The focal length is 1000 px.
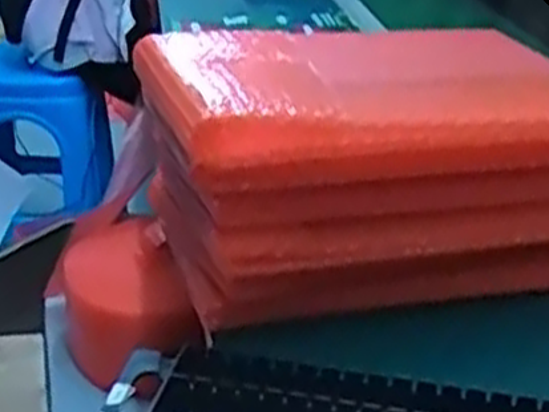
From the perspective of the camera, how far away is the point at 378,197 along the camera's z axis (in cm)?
71.7

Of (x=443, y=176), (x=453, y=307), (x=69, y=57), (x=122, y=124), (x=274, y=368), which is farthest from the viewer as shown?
(x=122, y=124)

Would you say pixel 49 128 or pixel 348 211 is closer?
pixel 348 211

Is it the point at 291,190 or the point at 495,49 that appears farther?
the point at 495,49

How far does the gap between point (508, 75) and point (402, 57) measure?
0.267 ft

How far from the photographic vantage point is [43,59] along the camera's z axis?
2266mm

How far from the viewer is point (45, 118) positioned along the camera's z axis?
2.319 m

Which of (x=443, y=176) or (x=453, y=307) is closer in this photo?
(x=443, y=176)

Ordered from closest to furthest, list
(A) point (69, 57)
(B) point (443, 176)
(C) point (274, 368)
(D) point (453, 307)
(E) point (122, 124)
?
(C) point (274, 368), (B) point (443, 176), (D) point (453, 307), (A) point (69, 57), (E) point (122, 124)

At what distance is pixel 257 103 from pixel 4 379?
60.9 cm

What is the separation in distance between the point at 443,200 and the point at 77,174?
5.753ft

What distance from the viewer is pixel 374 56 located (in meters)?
0.784

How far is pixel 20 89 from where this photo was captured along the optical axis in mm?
2230

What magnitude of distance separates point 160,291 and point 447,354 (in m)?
1.267

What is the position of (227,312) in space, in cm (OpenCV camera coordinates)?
(-3.4, 7.8, 72.4)

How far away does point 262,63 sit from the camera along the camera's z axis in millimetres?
750

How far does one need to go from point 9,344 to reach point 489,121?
0.721 meters

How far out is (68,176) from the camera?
7.848 ft

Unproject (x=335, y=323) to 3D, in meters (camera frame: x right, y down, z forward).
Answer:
(0.047, 0.091, 0.774)

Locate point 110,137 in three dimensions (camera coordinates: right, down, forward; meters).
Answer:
(-0.402, -0.169, 2.433)

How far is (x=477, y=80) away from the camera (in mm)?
771

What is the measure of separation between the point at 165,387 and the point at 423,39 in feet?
1.166

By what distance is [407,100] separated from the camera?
73.7cm
